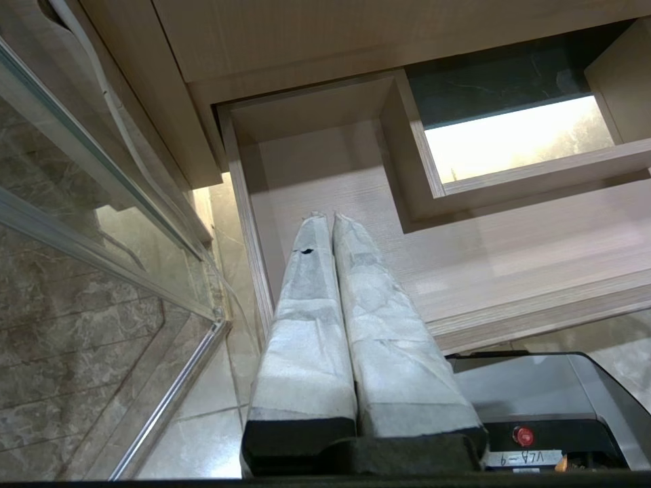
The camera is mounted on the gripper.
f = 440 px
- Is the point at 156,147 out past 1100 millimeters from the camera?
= No
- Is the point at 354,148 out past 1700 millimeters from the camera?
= No
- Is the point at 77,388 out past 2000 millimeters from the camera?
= No
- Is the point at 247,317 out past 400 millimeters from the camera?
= Yes
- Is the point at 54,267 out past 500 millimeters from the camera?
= Yes
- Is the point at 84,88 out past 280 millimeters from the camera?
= Yes
